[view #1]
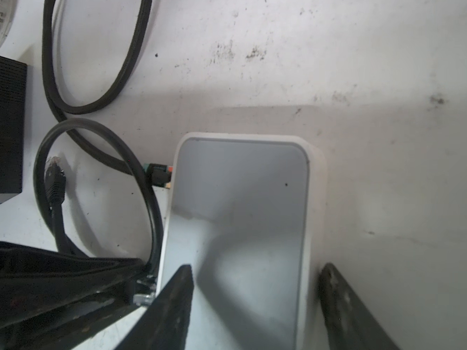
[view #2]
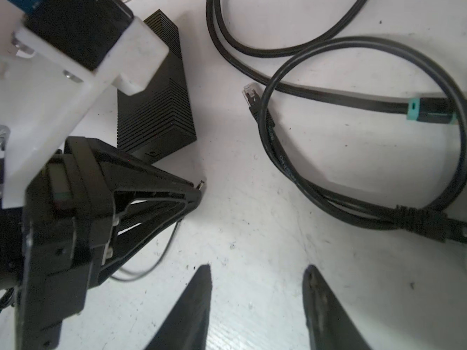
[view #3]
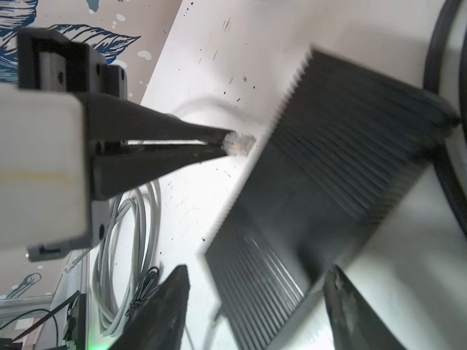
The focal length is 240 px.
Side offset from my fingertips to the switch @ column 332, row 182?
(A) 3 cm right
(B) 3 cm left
A

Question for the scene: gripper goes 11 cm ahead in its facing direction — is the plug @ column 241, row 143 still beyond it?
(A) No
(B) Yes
A

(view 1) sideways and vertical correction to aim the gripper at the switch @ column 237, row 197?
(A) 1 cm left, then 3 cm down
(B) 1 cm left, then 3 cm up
B

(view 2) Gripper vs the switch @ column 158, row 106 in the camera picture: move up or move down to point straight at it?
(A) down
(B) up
B

